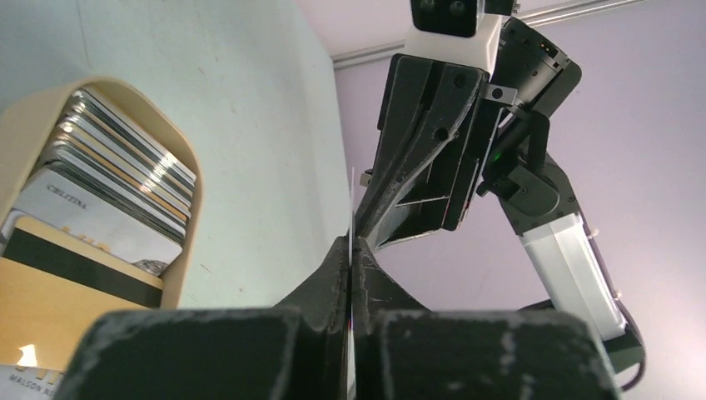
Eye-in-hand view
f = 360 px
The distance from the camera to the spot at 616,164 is 30.8 inches.
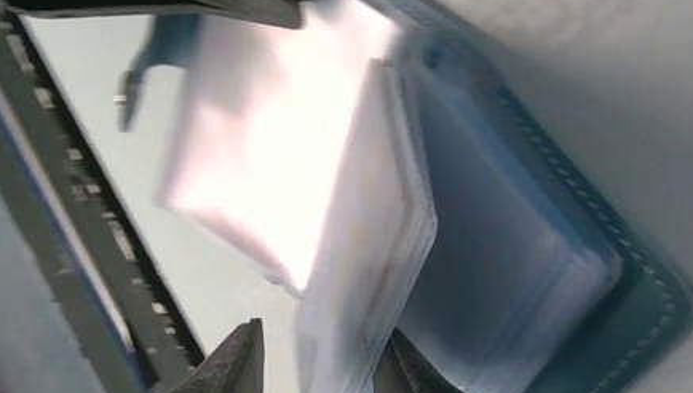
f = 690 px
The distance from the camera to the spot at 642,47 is 5.1 inches.
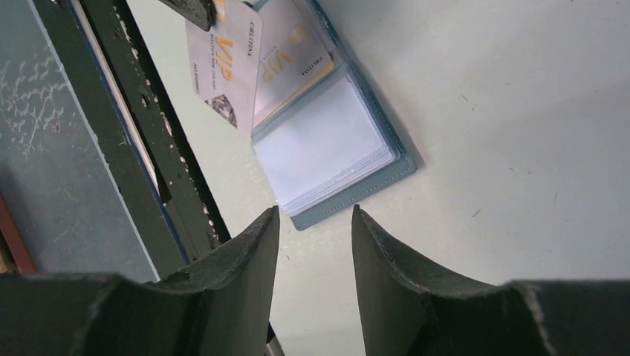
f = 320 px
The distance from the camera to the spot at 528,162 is 7.0 inches.
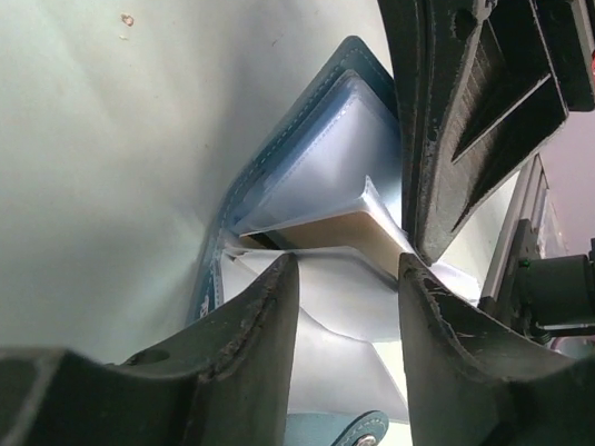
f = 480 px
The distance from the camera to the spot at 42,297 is 4.9 inches.
